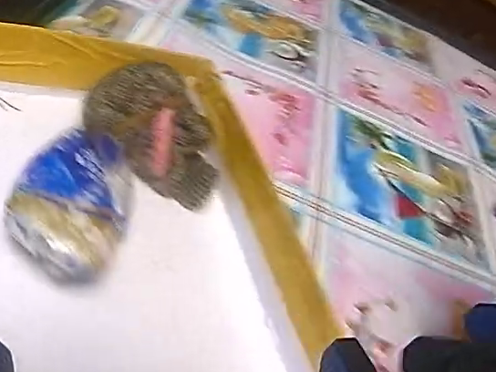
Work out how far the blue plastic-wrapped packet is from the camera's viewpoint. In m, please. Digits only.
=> 0.229
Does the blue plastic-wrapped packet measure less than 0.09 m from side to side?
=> Yep.
